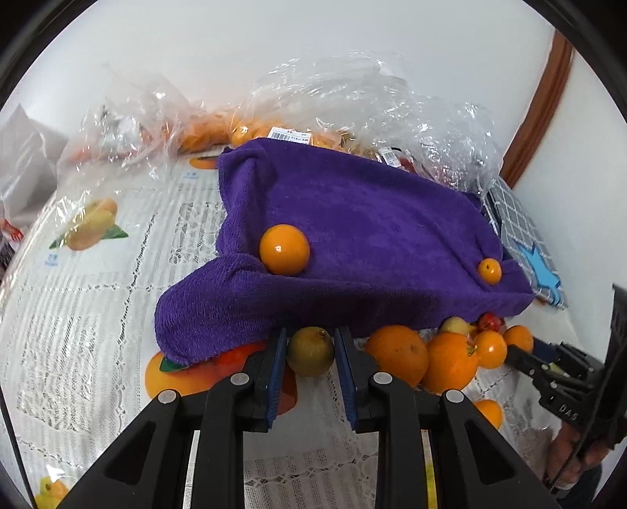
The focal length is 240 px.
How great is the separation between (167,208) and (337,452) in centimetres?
22.4

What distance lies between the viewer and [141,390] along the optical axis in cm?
9.3

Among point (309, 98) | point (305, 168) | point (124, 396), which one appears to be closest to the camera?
point (124, 396)

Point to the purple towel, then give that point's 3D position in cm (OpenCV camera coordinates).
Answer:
(352,227), at (4.0, -4.2, 22.5)

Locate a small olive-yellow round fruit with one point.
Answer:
(309,351)

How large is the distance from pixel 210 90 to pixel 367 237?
34.0 cm

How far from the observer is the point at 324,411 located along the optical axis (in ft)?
0.381

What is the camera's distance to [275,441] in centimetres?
9.8

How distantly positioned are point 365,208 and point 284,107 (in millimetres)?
205

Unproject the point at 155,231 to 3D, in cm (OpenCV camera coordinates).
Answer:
(-12.5, -3.3, 16.5)

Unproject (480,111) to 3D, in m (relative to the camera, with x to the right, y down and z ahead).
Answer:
(0.261, -0.245, 0.237)

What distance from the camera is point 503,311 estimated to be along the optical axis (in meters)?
0.187

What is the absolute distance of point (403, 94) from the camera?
0.318 meters

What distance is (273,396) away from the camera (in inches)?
2.99

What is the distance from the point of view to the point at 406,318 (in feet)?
0.497

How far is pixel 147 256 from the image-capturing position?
0.485ft

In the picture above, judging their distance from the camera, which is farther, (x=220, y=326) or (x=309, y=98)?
(x=309, y=98)

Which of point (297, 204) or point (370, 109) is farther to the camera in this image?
point (370, 109)

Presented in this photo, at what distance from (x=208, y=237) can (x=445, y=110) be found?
0.392 metres
